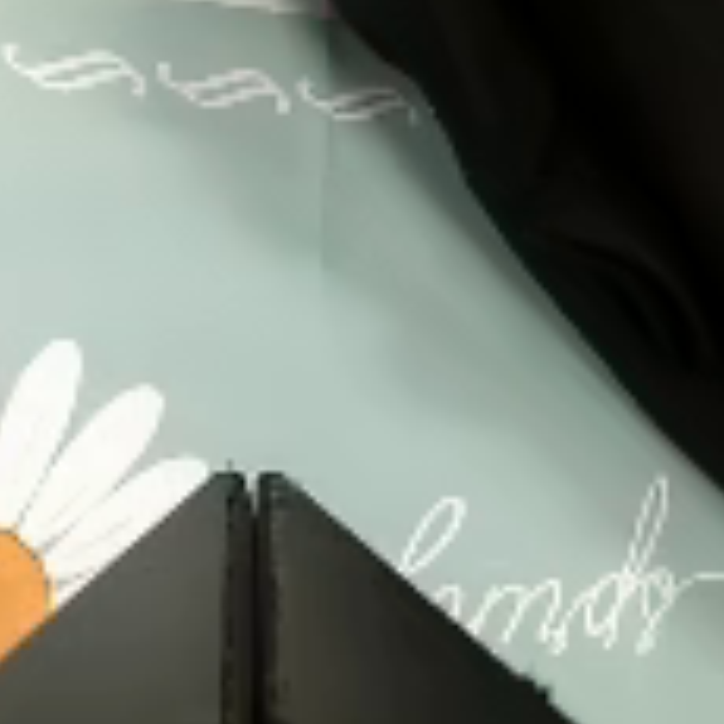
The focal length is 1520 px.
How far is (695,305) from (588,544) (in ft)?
0.213

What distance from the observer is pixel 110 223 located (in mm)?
315

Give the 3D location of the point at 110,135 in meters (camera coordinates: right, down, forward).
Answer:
(-0.053, -0.048, 0.315)

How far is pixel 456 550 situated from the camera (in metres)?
0.362

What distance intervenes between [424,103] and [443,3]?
35 mm

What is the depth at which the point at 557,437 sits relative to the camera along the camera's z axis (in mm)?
377

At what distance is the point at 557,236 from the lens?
0.362m

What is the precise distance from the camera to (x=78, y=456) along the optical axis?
1.028 feet

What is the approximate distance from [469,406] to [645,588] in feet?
0.236

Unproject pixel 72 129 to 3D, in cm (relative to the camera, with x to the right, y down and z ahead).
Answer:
(-6.0, -4.8, 31.0)

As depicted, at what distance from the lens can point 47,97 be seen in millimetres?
307

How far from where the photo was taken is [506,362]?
0.369m

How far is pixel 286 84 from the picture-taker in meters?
0.336

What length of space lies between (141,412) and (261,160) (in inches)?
2.44

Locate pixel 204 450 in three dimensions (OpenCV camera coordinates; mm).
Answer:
(-34, 19, 328)

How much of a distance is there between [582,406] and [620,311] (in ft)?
0.083

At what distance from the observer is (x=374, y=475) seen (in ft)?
1.148

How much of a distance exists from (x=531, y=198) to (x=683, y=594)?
11.5 cm
